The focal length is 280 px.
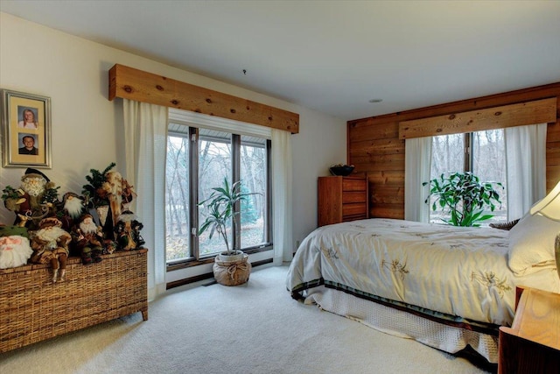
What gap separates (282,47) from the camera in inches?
96.2

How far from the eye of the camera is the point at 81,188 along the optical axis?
7.73 ft

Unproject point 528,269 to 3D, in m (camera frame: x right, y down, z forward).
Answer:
(1.45, 0.48, 1.64)

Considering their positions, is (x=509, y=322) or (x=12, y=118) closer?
(x=509, y=322)

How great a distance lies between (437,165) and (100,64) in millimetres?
4327

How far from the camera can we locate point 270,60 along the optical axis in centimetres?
271

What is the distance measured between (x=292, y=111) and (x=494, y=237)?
2851 mm

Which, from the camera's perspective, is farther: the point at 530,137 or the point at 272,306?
the point at 530,137

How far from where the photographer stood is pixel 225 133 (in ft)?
11.5

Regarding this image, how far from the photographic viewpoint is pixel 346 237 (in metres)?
2.53

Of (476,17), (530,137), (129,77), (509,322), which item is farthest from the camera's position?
(530,137)

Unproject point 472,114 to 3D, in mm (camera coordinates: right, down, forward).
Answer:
(2553, -965, 3729)

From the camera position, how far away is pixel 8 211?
203 cm

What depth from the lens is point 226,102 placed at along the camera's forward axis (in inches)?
125

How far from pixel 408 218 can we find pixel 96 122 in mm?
4135

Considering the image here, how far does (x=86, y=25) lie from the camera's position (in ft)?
7.06

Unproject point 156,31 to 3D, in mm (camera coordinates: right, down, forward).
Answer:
(-977, -1222, 2213)

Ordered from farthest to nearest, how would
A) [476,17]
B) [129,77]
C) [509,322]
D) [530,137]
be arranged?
1. [530,137]
2. [129,77]
3. [476,17]
4. [509,322]

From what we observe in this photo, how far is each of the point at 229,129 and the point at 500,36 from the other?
8.85 feet

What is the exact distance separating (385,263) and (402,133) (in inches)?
110

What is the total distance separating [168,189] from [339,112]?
2.95 metres

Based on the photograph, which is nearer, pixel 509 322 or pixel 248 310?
pixel 509 322

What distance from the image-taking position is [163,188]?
2768 mm
